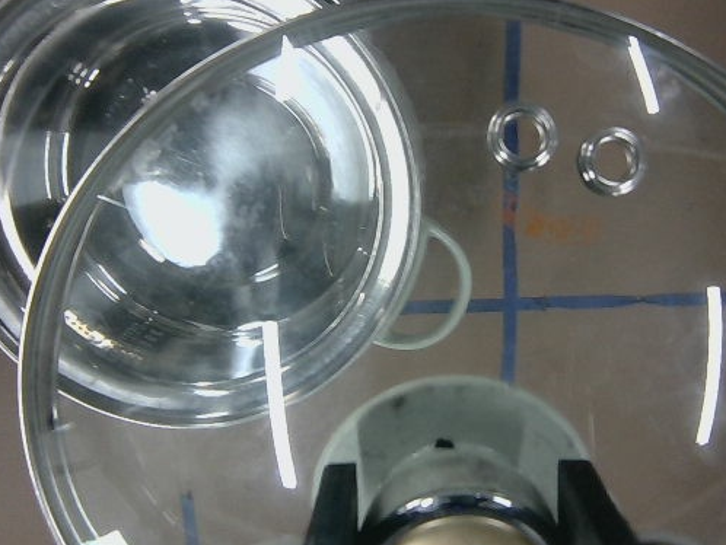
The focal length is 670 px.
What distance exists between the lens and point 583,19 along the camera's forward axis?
175mm

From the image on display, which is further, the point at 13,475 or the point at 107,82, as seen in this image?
the point at 13,475

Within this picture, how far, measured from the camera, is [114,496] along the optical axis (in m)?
0.22

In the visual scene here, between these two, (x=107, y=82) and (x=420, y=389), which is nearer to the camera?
(x=420, y=389)

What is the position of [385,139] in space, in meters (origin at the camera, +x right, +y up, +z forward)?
(0.010, 0.059, 0.297)

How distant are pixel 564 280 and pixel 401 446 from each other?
375 millimetres

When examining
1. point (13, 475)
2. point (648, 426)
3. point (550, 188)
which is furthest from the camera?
point (13, 475)

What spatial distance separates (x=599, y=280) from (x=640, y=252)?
0.06 m

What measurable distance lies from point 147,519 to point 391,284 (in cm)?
15.0

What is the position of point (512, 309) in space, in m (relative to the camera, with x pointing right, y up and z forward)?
(0.107, -0.027, 0.477)

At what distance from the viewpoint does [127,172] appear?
7.57 inches

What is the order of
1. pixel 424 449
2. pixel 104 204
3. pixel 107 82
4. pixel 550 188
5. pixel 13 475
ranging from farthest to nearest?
1. pixel 13 475
2. pixel 550 188
3. pixel 107 82
4. pixel 104 204
5. pixel 424 449

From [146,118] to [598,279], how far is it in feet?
1.22

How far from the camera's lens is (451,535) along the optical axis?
5.40 inches

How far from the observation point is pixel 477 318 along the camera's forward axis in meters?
0.48

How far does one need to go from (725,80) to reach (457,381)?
0.11m

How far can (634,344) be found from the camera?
45.1 centimetres

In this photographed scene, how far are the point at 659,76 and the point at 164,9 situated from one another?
10.30 inches

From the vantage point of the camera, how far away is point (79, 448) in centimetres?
21.1

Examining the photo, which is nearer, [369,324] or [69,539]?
[69,539]

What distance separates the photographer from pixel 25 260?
1.212 ft

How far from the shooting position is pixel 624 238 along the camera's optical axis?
16.30 inches

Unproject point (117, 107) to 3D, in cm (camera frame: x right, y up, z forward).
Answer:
(-14.2, 9.6, 40.0)
